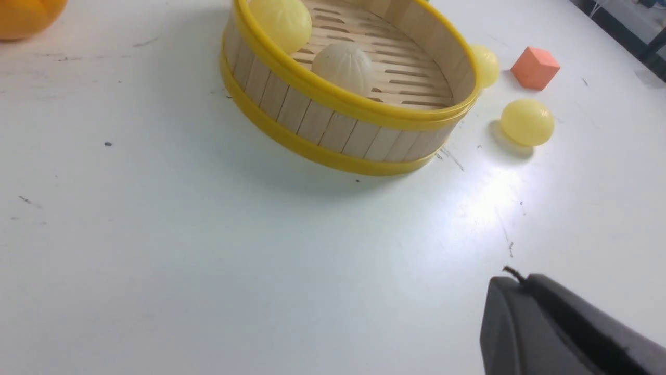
Operator: Give me the depth of the spot at [298, 200]. Use m. Digits only.
Robot: 0.338
Operator: Compute the norm of the vector from the spot at [362, 212] to the spot at [9, 144]. Use m. Digits only.
Robot: 0.232
Operator: Would you say the spot at [362, 212] is behind the spot at [85, 323], depth-wise, from the camera's view?
Robot: Yes.
Operator: Of the two, the spot at [80, 173] and the spot at [138, 36], which is closest to the camera?
Robot: spot at [80, 173]
Operator: How far are the spot at [78, 186] and the spot at [80, 173] from each other (m)? Digits only.
Robot: 0.010
Operator: The spot at [78, 186] — depth (m)? Digits only.
Robot: 0.282
Operator: What depth would a depth sensor at the camera report for the spot at [9, 144] (m)? Digits only.
Robot: 0.283
